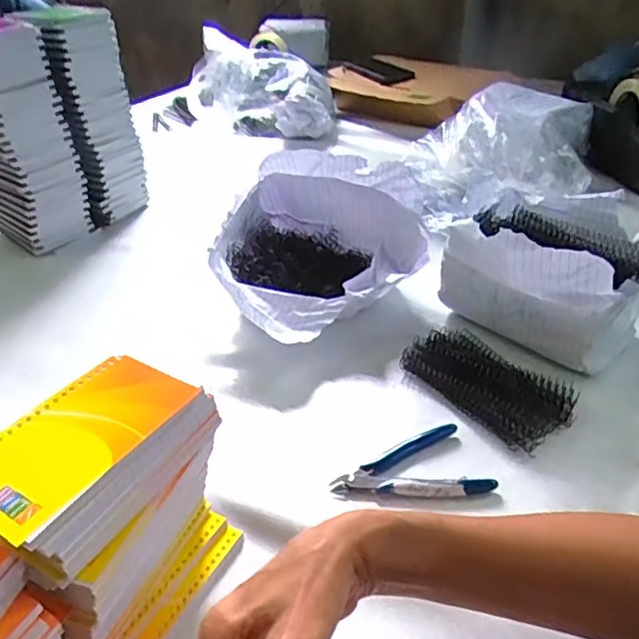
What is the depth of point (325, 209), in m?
0.617
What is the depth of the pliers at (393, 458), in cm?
47.7
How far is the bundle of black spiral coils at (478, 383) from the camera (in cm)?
55.3
